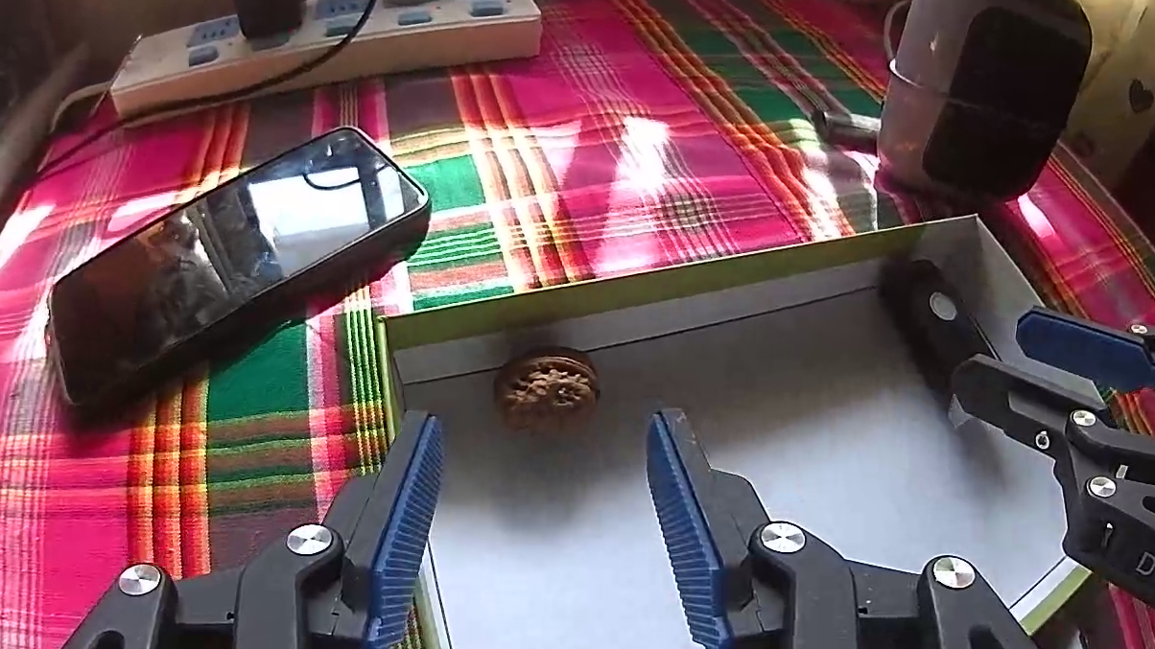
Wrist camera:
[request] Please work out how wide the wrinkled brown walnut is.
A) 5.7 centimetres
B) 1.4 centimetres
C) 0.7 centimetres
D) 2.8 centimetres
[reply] D
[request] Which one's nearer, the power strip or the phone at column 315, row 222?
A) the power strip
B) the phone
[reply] B
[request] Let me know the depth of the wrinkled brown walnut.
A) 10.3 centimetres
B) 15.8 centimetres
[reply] B
